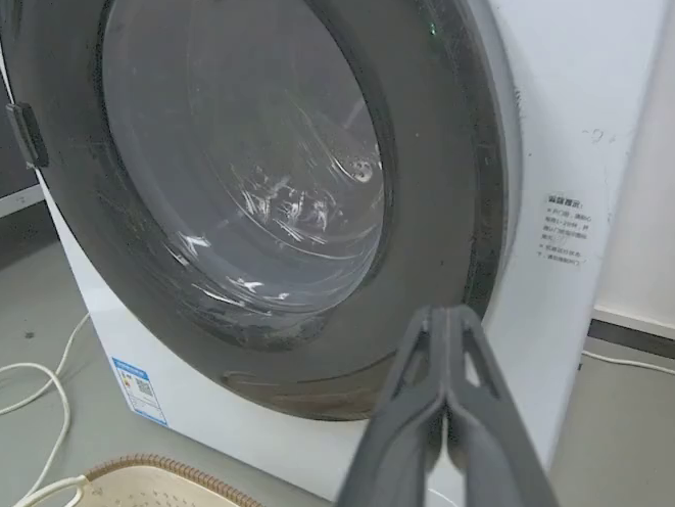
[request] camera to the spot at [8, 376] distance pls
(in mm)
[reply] 961 millimetres
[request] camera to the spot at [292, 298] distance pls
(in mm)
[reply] 498 millimetres
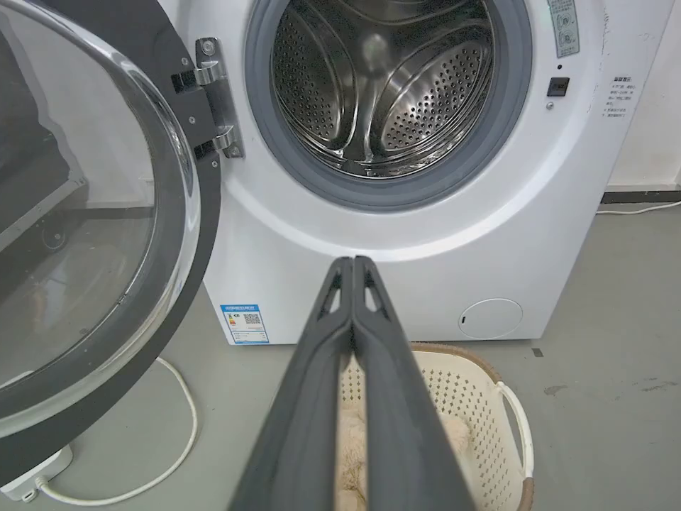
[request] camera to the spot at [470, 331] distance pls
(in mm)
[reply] 636 millimetres
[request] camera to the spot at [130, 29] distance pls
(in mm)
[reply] 294 millimetres
